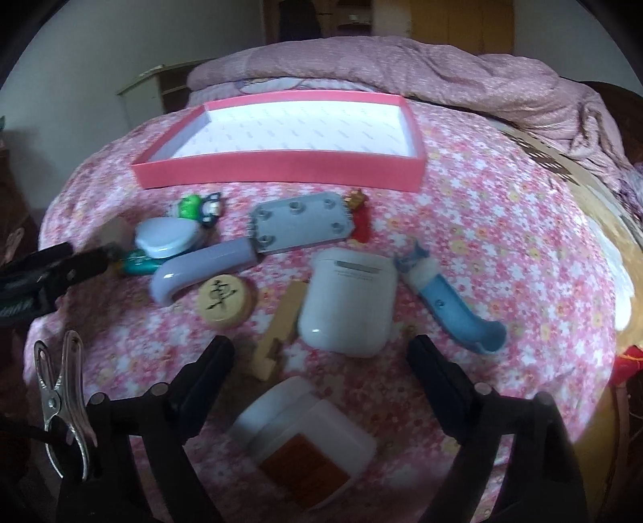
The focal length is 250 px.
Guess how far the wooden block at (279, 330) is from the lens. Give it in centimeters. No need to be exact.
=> 12 cm
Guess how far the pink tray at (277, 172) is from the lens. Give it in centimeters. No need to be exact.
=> 18 cm
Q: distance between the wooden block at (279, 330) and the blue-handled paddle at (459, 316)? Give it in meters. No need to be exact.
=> 0.09 m
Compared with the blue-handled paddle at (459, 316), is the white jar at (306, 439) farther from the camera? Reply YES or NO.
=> NO
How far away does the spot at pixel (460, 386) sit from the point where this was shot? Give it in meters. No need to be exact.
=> 0.07 m
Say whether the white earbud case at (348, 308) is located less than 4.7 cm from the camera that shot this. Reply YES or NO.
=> NO
